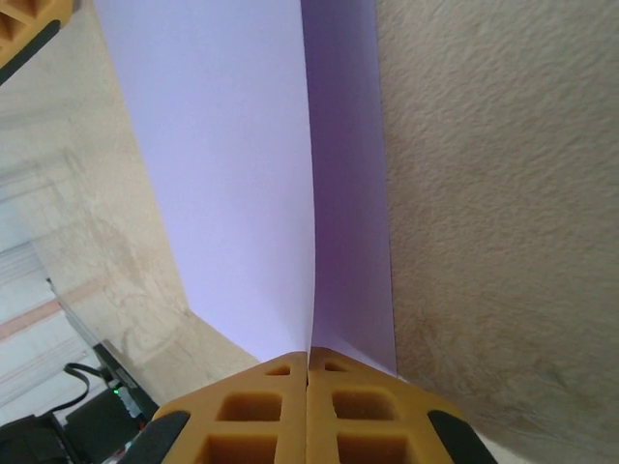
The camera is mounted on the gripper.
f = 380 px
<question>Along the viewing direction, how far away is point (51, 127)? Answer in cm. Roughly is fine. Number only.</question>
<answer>21</answer>
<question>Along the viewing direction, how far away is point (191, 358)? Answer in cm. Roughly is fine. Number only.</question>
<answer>22</answer>
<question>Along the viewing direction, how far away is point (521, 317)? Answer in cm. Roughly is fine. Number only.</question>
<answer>6</answer>
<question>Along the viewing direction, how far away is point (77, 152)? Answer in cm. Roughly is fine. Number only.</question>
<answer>20</answer>
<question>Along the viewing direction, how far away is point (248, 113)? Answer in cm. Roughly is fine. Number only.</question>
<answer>9</answer>
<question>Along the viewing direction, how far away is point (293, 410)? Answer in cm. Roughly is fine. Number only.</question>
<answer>6</answer>
